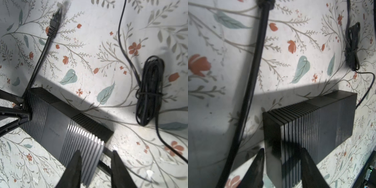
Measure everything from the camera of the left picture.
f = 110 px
Operator: To line the tool tip up with the thin black plug at (103,165), do you move up or down in the image? Tell me briefly.
Robot: Down, toward the thin black plug at (103,165).
Operator: What lateral correction lines the TCP up with the switch at (56,120)? In cm, please. Tell me briefly.
Robot: 5.0 cm to the left.
Operator: tcp to the switch at (56,120) along the approach axis, how far
In cm, please. Tell me briefly.
Robot: Approx. 5.4 cm.
Operator: Distance the end effector must still advance to come level with the thin black plug at (103,165)? In cm, please. Tell me briefly.
Robot: 3.1 cm from the fingertips.
Operator: hmm, the thin black plug at (103,165)... left of my hand or right? Tell me briefly.
Robot: Right!
